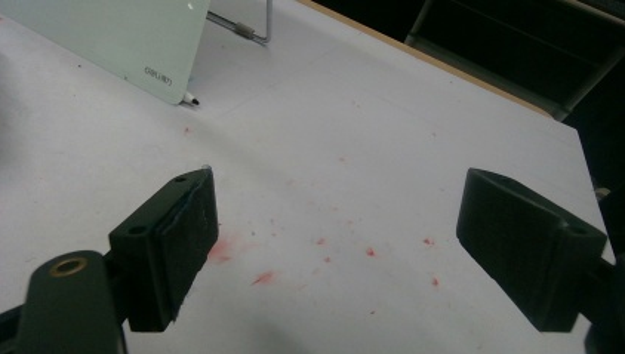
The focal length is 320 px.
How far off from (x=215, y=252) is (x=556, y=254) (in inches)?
4.98

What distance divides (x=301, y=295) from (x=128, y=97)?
0.17 m

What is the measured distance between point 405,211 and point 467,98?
227mm

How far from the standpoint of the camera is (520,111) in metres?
0.38

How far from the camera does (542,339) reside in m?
0.16

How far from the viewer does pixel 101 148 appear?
17.1 cm

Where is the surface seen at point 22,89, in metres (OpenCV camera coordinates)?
(-0.170, -0.051, 0.187)

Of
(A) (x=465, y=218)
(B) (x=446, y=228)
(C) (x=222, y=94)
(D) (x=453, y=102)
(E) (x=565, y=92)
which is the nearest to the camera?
(A) (x=465, y=218)

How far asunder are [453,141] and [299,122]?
0.463 ft

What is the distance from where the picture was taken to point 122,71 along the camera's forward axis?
0.713 ft

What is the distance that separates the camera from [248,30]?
1.037 feet

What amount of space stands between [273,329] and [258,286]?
0.02m

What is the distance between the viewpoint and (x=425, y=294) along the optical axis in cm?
16.3

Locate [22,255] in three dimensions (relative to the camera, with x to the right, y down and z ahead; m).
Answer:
(-0.113, 0.031, 0.124)

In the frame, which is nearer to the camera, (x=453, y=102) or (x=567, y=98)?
(x=453, y=102)

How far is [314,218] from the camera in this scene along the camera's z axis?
0.18m

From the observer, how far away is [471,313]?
0.16 metres

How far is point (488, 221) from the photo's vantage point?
0.08m

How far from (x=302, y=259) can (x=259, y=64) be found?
0.20 meters

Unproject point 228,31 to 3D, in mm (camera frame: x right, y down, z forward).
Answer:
(-82, -143, 316)

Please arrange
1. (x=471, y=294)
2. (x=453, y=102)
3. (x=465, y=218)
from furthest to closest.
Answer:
(x=453, y=102) → (x=471, y=294) → (x=465, y=218)

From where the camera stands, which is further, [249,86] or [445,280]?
[249,86]

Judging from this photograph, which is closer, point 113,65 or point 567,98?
point 113,65
